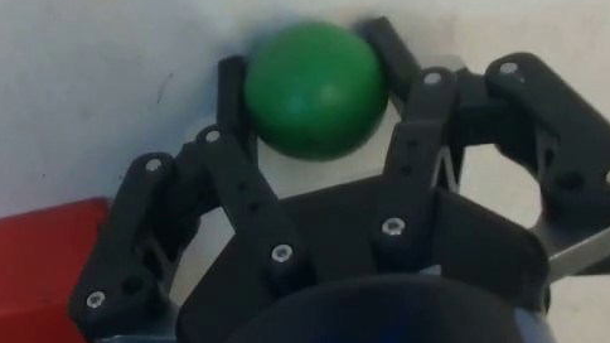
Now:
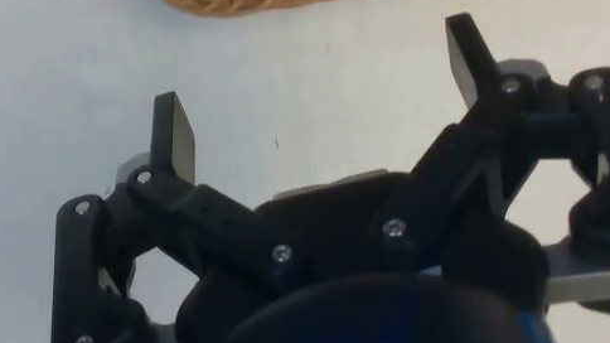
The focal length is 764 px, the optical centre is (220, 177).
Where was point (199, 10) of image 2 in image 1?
out of view
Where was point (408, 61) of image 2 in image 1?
out of view
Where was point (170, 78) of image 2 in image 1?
out of view
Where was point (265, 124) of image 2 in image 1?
out of view
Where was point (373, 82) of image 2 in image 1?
out of view
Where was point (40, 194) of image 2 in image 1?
out of view
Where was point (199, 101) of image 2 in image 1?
out of view
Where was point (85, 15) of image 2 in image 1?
out of view
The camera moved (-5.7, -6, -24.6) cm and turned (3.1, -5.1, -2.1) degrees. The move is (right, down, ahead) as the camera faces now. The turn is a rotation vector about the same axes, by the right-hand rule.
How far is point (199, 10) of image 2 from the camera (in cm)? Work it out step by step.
Same point in image 1: out of view, so can't triangulate
Depth by eye ~ 34.7 cm
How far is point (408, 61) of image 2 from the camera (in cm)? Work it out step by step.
Same point in image 1: out of view, so can't triangulate
Depth by eye ~ 42.7 cm
